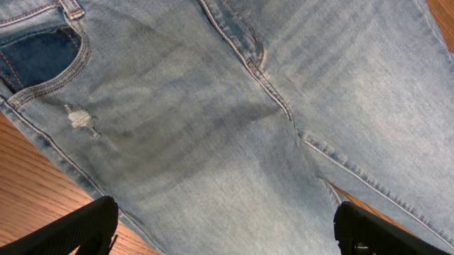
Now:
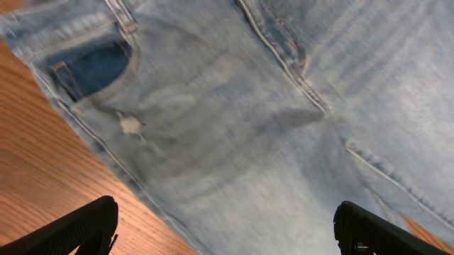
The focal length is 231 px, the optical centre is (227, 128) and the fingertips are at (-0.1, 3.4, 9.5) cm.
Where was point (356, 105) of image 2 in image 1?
[313, 99]
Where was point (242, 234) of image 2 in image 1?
[202, 230]
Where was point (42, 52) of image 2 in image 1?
out of view
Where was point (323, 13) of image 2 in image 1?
[280, 8]
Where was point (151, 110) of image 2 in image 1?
[102, 103]
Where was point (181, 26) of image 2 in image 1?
[133, 16]
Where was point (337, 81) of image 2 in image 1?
[294, 75]
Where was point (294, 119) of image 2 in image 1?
[252, 112]
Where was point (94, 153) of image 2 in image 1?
[38, 149]
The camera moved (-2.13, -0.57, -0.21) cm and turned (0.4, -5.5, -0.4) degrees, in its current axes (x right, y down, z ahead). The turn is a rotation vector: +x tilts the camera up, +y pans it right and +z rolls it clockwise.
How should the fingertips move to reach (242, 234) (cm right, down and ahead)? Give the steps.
Match in image 1: (202, 230)
Lens distortion: small
Corrected for the turn = (202, 230) rotated by (-0.4, 5.5, 0.4) degrees = (224, 231)
Disparity in x = 224 - 242 = -18 px
Pixels from centre = 224 - 227 = -3 px
Depth = (focal length × move right - pixels from centre × move ahead) / disparity = (231 × (-2.13) - (-3) × (-0.21)) / (-18) = (-492.03 - 0.63) / (-18) = -492.66 / (-18) = 27.4 cm
Right of the camera = (x - centre x) × depth / focal length = (242 - 227) × 27.4 / 231 = 1.8 cm
Down from the camera = (y - centre y) × depth / focal length = (234 - 128) × 27.4 / 231 = 12.6 cm
From the fingertips = (right, down, depth) - fingertips = (1.8, 12.6, 27.4) - (-0.1, 3.4, 9.5) = (1.9, 9.2, 17.9) cm
Between the fingers? no
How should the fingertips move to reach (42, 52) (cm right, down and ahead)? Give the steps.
Match in image 1: out of view, so can't triangulate
Depth by eye ≈ 22.1 cm
Right of the camera ≈ -18.0 cm
Down from the camera ≈ -7.4 cm
From the fingertips = (right, down, depth) - fingertips = (-18.0, -7.4, 22.1) - (-0.1, 3.4, 9.5) = (-17.9, -10.8, 12.6) cm
Between the fingers? no
